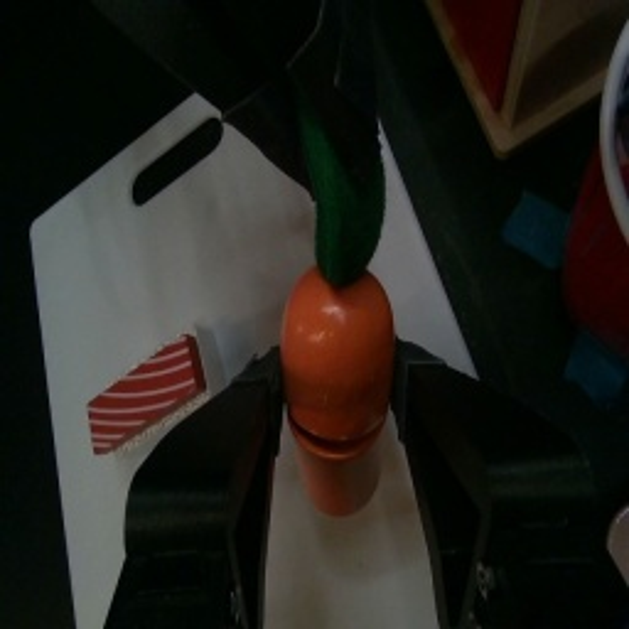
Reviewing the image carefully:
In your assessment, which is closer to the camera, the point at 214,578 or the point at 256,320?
the point at 214,578

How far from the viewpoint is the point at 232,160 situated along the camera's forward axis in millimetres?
264

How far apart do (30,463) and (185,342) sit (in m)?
0.16

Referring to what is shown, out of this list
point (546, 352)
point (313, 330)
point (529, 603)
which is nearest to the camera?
point (529, 603)

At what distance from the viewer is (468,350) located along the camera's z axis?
0.20 m

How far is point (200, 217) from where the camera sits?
26.3 centimetres

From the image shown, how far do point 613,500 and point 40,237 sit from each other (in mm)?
395

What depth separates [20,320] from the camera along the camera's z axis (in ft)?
0.98

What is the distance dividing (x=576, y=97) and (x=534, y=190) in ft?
0.13

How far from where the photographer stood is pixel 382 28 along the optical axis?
9.86 inches

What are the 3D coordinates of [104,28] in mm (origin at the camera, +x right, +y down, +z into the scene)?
(-185, -186, 333)

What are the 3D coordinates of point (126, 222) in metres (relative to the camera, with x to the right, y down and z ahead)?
(-0.139, -0.050, 0.282)

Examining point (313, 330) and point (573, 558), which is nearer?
point (573, 558)

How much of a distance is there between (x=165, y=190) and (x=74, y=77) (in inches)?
5.76

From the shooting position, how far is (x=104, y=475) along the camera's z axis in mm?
249

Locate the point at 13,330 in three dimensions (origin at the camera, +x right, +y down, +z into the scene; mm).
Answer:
(-237, 10, 299)

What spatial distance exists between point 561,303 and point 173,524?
197 millimetres

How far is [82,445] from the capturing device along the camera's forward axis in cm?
25.8

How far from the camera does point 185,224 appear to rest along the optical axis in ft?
0.87

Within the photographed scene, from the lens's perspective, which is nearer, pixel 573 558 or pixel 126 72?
pixel 573 558

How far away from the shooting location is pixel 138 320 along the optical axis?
0.861ft

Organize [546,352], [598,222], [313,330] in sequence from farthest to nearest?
[546,352], [598,222], [313,330]

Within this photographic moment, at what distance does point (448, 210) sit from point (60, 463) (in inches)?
11.04
